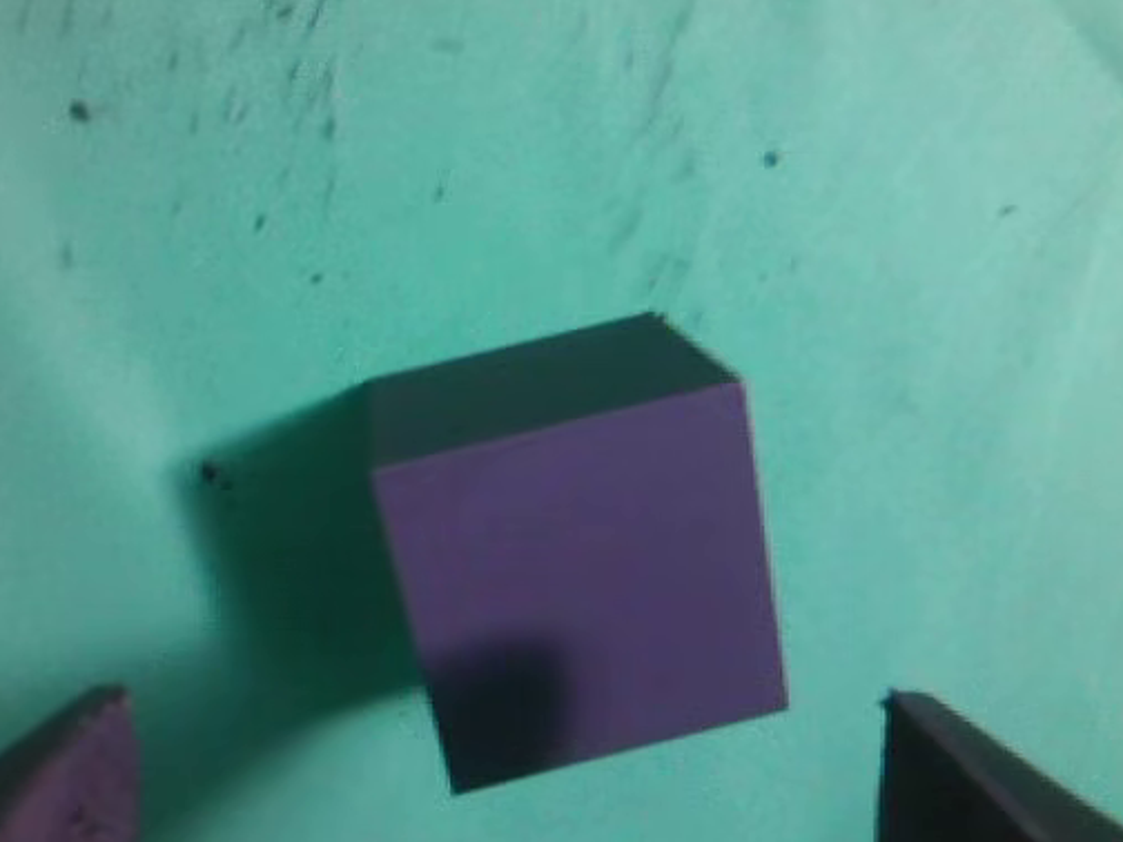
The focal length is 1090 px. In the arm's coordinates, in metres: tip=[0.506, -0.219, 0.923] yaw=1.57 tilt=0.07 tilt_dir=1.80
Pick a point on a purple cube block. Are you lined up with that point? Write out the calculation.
Purple cube block: at (578, 582)
Spot straight below the gripper: (473, 491)
Error right in the picture ≈ 0.016 m
Error up in the picture ≈ -0.015 m
Picture right, in the arm's axes = (cos(yaw), sin(yaw)) = (cos(1.57), sin(1.57)) = (0.001, 1.000)
Picture up, in the arm's axes = (-sin(yaw), cos(yaw)) = (-1.000, 0.001)
Move = error right × picture right + error up × picture up = 0.016 × (0.001, 1.000) + (-0.015) × (-1.000, 0.001) = (0.015, 0.016) m
Target = tip + move = (0.506, -0.219) + (0.015, 0.016) = (0.521, -0.203) m
Length of the move = √(0.015² + 0.016²) = 0.022 m
Lined up (within 0.02 m)? 0.022 ≥ 0.02, so no
